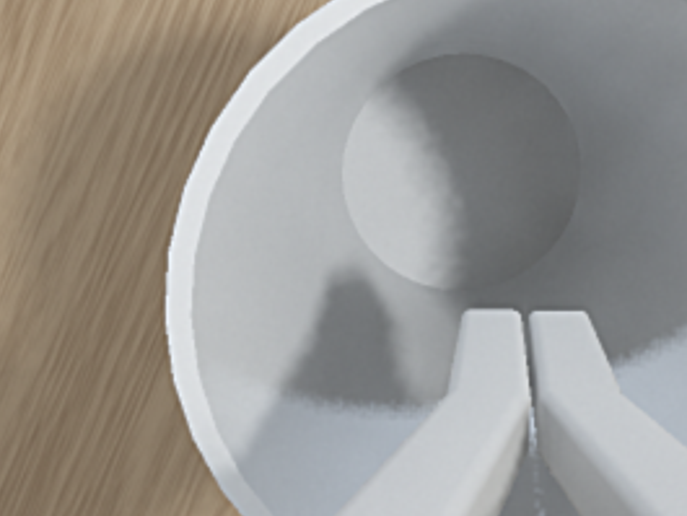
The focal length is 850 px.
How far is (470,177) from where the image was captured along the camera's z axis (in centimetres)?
20.4

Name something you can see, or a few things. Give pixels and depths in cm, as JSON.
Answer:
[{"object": "cup", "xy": [524, 200], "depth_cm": 20.5}]

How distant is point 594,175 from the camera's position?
19.3cm

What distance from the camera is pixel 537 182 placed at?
0.203 metres

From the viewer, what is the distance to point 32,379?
22.6 centimetres

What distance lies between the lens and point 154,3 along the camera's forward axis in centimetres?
20.0
